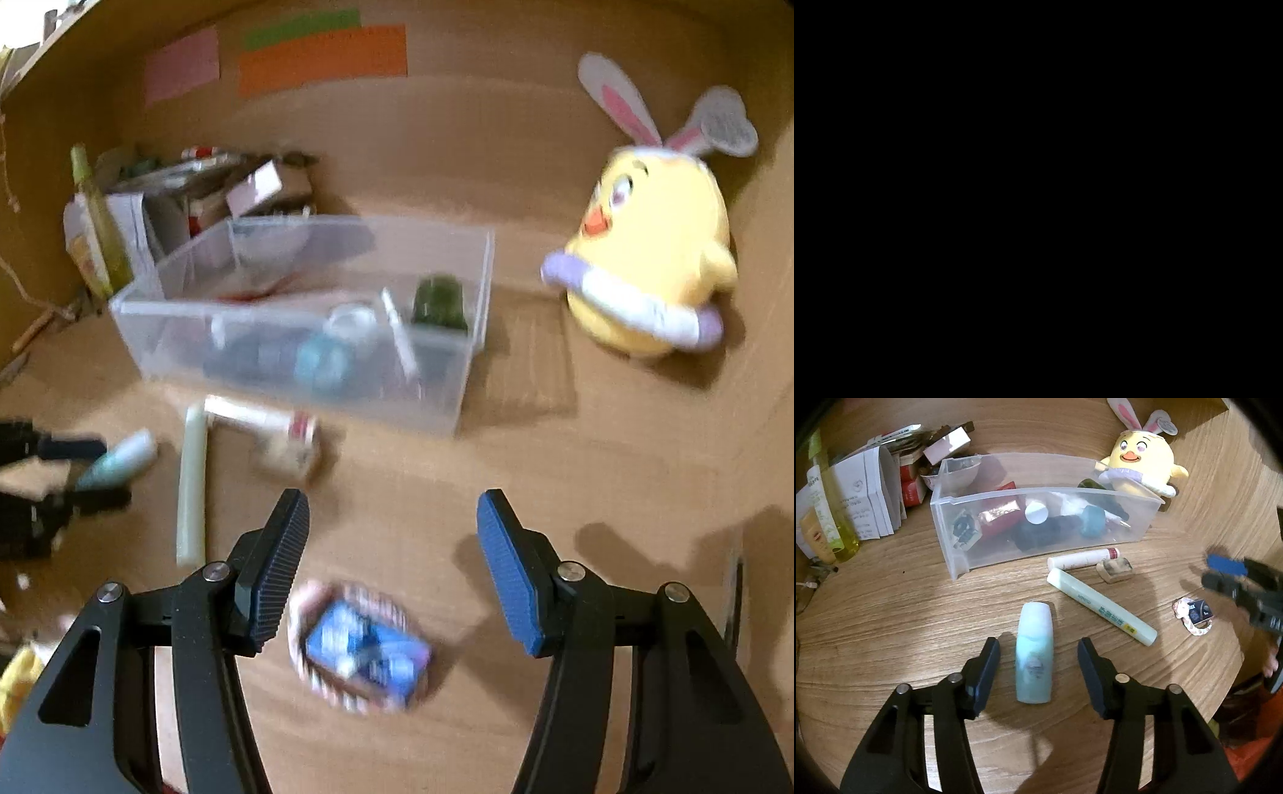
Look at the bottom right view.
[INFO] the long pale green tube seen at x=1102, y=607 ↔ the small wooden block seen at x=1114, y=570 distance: 5.4cm
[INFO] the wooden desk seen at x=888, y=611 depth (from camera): 13.0cm
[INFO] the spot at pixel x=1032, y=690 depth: 10.2cm
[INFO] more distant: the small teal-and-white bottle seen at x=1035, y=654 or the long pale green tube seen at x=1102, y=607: The long pale green tube
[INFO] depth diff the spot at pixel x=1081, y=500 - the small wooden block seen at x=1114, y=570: -3.1cm
